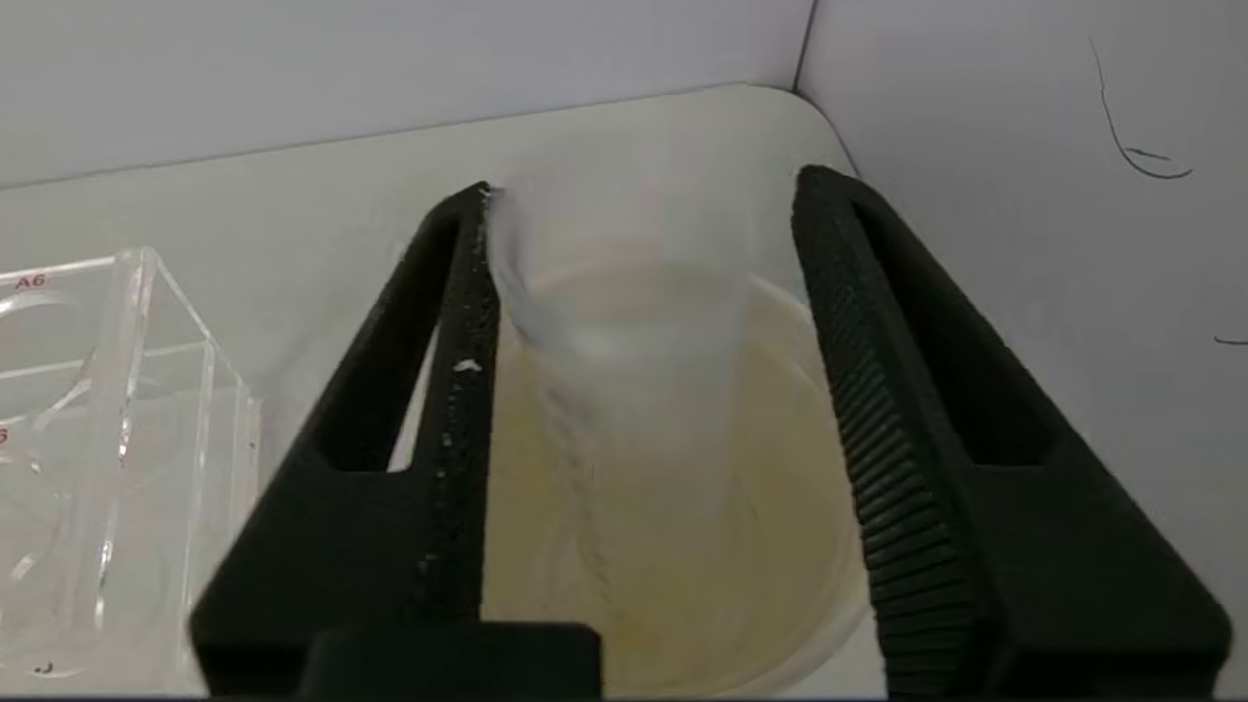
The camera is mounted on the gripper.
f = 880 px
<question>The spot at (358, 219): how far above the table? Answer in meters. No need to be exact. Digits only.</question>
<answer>0.00</answer>
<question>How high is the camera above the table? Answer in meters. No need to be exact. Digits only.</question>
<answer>0.23</answer>
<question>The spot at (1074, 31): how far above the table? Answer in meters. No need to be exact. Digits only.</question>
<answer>0.11</answer>
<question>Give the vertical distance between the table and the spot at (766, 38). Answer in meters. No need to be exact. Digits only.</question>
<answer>0.02</answer>
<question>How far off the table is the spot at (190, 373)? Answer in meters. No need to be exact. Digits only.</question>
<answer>0.02</answer>
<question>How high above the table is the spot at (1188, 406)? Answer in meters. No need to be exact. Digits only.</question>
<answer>0.08</answer>
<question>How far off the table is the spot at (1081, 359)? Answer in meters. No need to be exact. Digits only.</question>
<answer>0.05</answer>
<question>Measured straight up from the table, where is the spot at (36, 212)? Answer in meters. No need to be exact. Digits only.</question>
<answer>0.00</answer>
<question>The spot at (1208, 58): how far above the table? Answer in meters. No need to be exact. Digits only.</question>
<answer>0.12</answer>
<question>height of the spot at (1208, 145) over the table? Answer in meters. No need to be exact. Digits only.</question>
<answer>0.11</answer>
